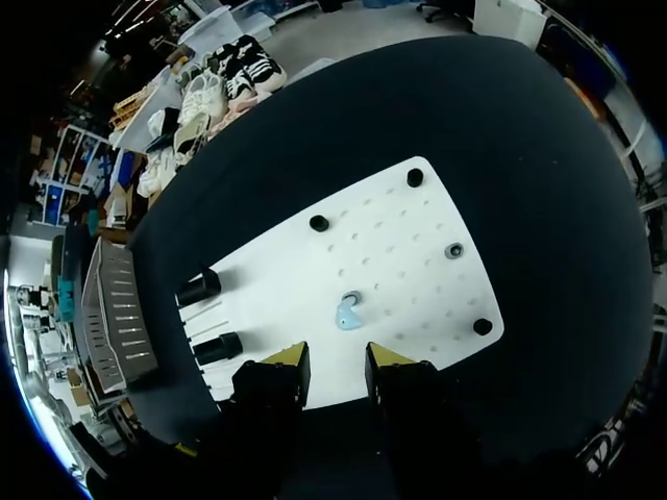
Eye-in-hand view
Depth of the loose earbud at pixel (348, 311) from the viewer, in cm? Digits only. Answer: 12.9
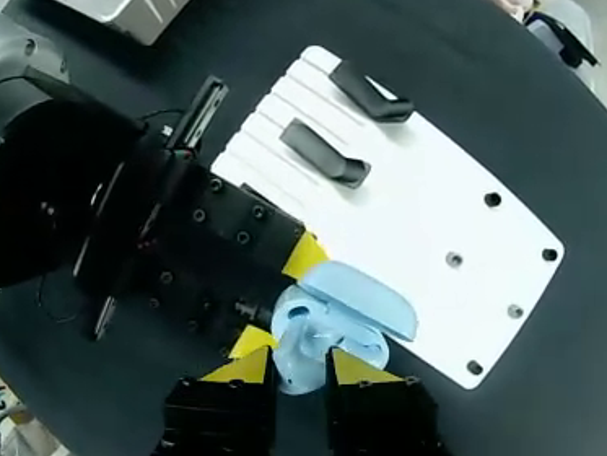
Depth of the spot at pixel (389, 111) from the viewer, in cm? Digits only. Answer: 23.6
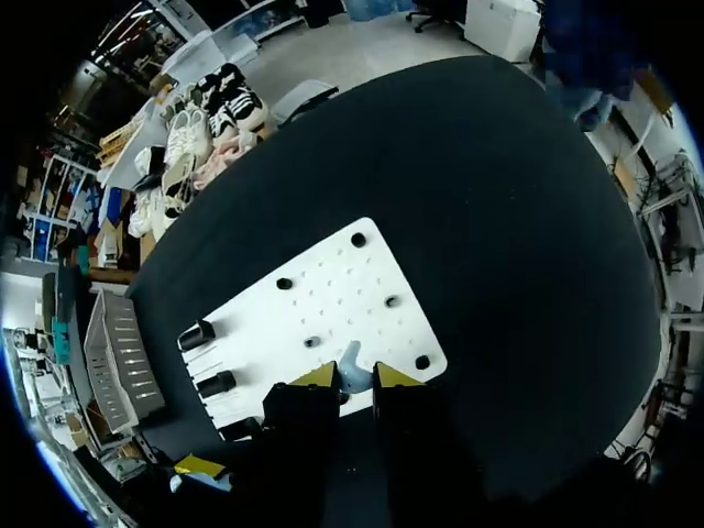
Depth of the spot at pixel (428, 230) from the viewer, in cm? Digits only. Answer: 20.5
